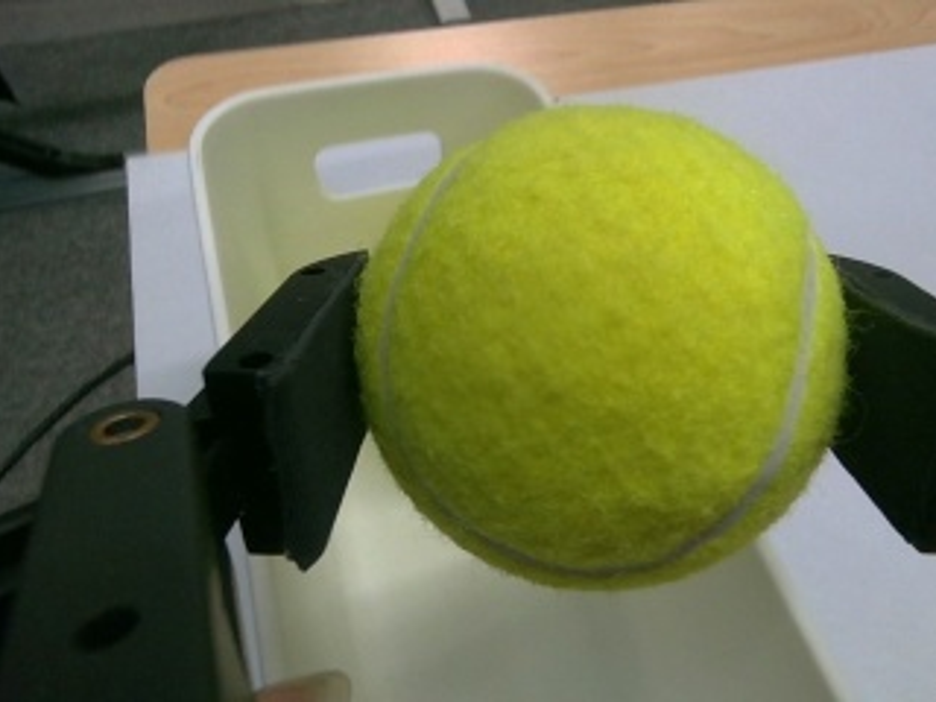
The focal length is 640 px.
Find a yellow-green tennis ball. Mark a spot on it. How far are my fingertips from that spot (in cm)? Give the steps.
Where the fingertips would meet: at (574, 323), depth: about 10.8 cm
Yellow-green tennis ball: at (601, 343), depth: about 7.6 cm
Ahead = object depth - fingertip depth = 7.6 - 10.8 = -3.2 cm
Right of the fingertips: about 0.2 cm
Down from the fingertips: about 0.4 cm
Total distance = sqrt(ahead^2 + right^2 + down^2) = sqrt((-3.2)^2 + 0.2^2 + 0.4^2) = 3.2 cm
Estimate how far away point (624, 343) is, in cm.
7.6
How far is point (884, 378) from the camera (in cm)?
8.8
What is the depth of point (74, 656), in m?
0.047
